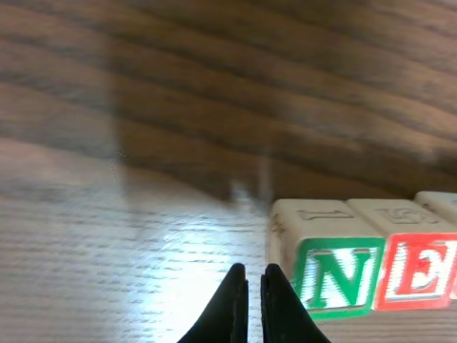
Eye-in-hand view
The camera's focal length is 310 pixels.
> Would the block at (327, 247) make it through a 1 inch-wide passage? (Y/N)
N
